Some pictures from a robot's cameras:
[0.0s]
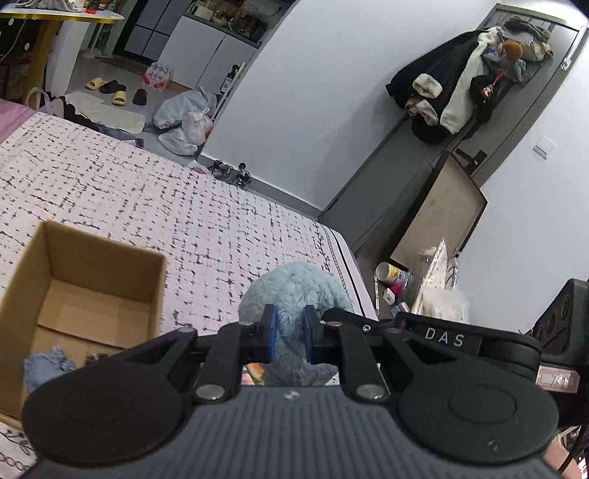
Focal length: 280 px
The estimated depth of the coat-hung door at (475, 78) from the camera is 816 millimeters.
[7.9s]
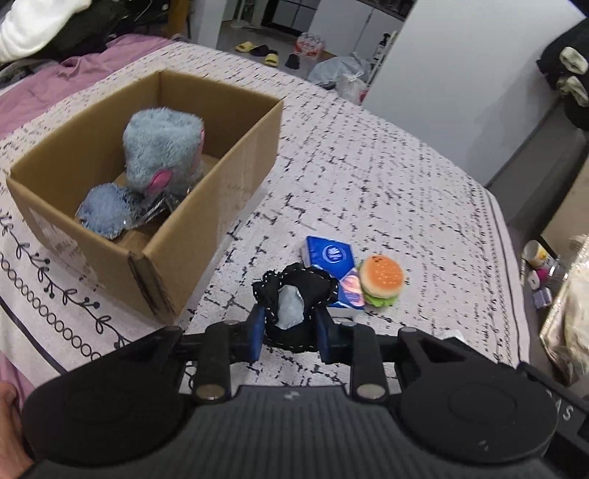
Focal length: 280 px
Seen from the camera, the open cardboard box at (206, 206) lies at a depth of 154 millimeters.
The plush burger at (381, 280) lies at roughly 254 millimeters from the camera.
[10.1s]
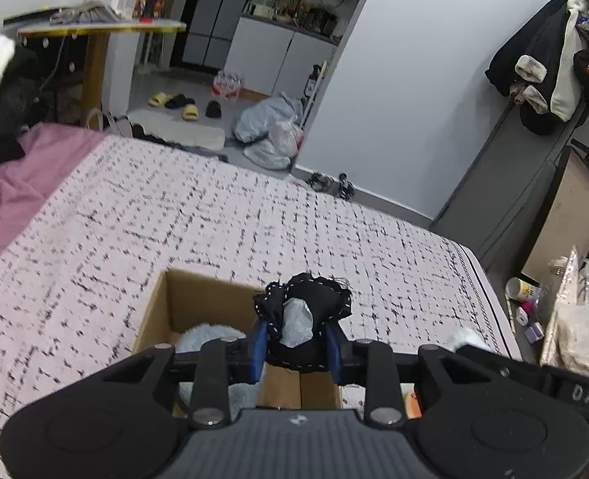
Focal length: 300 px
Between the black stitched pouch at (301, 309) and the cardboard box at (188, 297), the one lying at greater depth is the cardboard box.
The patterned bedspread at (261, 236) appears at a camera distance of 480 millimeters.
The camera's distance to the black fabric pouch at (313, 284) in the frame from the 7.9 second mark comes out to 155 millimeters.
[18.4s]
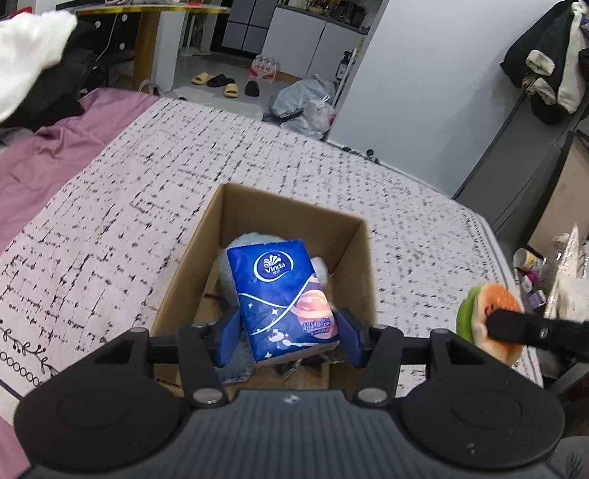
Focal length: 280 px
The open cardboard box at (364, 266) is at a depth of 249 millimeters.
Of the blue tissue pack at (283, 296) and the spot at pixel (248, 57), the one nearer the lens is the blue tissue pack at (283, 296).
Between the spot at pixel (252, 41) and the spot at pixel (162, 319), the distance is 3324 millimeters.
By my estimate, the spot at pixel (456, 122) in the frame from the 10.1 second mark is 1341 millimeters from the camera.
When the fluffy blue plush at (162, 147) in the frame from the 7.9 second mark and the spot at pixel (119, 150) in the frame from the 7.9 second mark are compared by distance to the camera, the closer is the fluffy blue plush at (162, 147) in the frame from the 7.9 second mark.
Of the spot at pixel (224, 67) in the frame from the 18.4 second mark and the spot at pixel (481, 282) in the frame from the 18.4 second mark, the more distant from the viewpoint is the spot at pixel (224, 67) in the frame from the 18.4 second mark.
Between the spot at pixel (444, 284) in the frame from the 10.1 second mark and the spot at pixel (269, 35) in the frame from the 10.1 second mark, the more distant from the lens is the spot at pixel (269, 35) in the frame from the 10.1 second mark.
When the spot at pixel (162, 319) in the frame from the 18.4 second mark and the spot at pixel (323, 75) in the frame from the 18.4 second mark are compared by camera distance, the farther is the spot at pixel (323, 75) in the frame from the 18.4 second mark.
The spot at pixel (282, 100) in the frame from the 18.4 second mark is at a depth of 1607 millimeters.
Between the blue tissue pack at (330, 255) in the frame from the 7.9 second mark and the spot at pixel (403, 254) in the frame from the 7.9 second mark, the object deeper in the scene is the spot at pixel (403, 254) in the frame from the 7.9 second mark.
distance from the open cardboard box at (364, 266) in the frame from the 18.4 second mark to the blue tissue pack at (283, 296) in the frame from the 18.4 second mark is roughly 123 millimeters
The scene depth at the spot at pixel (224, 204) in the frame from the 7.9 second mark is 181 millimeters.
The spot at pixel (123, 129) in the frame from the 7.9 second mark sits 223 millimeters from the camera.
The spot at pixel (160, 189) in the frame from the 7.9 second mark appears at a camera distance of 209 millimeters.
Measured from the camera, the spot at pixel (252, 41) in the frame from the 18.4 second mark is 2559 millimeters away.
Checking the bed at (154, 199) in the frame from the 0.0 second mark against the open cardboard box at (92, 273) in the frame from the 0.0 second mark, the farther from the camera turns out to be the bed.
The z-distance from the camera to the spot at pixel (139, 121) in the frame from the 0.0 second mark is 1437 millimeters.
